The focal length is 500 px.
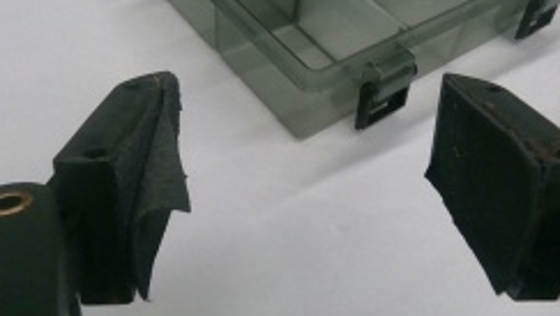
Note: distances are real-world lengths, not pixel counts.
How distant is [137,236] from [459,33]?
0.201 metres

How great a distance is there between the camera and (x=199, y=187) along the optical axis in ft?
0.625

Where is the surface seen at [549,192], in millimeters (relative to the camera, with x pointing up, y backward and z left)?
(-5, -78, -42)

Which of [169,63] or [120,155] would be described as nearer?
[120,155]

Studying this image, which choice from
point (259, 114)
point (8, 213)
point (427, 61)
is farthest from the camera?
point (427, 61)

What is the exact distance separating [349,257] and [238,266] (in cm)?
4.0

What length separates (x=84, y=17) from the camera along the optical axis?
0.241 meters

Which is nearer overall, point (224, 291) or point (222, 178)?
point (224, 291)

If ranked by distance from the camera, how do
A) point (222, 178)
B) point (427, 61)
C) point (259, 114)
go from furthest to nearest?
point (427, 61)
point (259, 114)
point (222, 178)

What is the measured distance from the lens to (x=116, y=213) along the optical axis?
0.257ft

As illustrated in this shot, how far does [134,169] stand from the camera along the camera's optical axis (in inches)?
3.36

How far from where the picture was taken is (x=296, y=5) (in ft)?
0.793

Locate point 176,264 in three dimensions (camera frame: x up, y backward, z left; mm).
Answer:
(-36, -171, 35)

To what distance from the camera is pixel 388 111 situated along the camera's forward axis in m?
0.218

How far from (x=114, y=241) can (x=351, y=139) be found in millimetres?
147

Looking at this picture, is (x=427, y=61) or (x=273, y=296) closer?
(x=273, y=296)

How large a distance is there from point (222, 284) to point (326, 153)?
0.070m

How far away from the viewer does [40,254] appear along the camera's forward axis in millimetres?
65

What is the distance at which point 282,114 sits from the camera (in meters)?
0.210

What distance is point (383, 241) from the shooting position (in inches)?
7.33

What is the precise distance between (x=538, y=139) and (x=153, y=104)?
0.069 m

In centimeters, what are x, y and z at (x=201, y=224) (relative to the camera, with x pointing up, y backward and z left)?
(-2.4, -18.1, 2.8)

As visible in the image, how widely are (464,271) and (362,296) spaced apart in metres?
0.040
